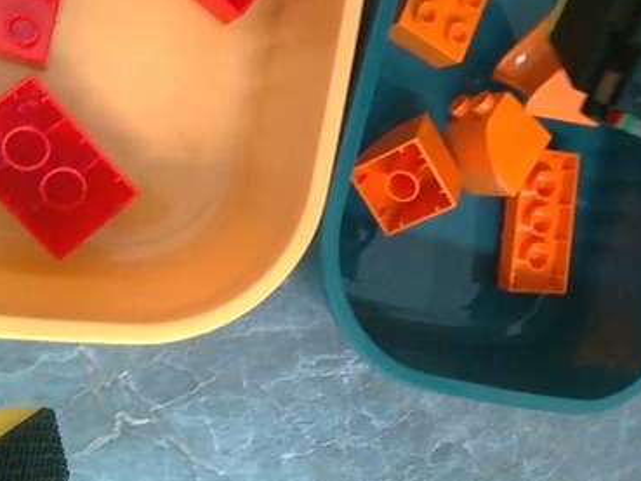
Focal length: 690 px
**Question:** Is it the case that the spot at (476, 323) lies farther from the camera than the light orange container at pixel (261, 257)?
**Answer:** yes

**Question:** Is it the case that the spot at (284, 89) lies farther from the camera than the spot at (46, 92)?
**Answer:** yes

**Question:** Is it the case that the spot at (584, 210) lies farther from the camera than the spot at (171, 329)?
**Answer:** yes

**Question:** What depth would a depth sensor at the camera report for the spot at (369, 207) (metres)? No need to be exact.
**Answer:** Somewhere near 0.27 m.

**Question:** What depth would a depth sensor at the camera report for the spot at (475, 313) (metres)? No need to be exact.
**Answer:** 0.30 m or so.

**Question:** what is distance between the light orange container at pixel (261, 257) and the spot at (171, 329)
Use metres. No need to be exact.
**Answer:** I get 0.04 m.

